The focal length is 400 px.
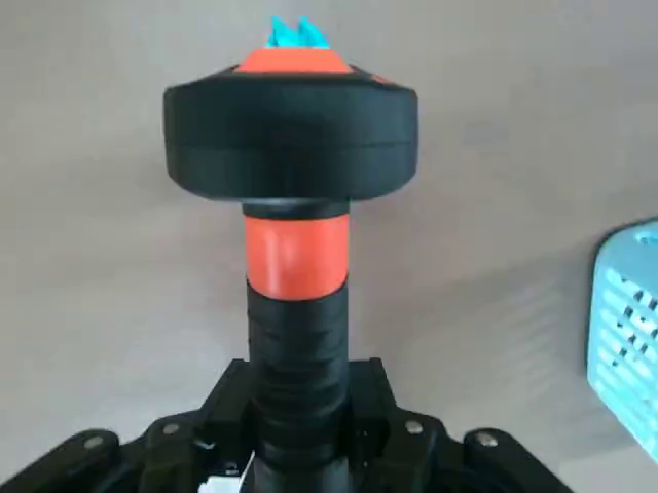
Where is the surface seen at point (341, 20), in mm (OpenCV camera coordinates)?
(6, -139, 237)

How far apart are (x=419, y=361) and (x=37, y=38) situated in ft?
1.134

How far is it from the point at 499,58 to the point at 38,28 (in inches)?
10.80

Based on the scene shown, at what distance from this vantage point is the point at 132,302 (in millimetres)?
288

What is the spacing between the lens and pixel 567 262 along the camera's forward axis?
326mm

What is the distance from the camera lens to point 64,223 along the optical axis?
26.0 cm

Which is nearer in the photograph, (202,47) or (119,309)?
(202,47)

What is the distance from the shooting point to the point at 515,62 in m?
0.260

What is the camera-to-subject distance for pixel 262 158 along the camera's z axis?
73 millimetres

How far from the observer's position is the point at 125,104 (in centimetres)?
23.9

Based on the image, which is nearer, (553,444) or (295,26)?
(295,26)

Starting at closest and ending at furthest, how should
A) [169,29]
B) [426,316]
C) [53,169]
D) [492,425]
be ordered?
[169,29]
[53,169]
[426,316]
[492,425]

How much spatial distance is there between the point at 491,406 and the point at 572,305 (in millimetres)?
121

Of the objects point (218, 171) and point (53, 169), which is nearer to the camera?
point (218, 171)

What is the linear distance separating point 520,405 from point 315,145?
0.400 m

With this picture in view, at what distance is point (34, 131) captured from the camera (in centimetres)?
23.8

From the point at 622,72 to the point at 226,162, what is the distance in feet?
1.032

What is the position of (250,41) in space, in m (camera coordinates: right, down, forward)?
(-0.049, -0.125, 0.235)

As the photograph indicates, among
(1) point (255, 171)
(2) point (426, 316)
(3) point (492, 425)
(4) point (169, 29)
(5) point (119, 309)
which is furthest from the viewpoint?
(3) point (492, 425)

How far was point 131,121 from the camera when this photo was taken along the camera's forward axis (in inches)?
9.55

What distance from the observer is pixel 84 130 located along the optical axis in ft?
0.791

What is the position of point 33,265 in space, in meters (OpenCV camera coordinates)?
(-0.203, 0.010, 0.268)

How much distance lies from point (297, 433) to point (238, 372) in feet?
0.103
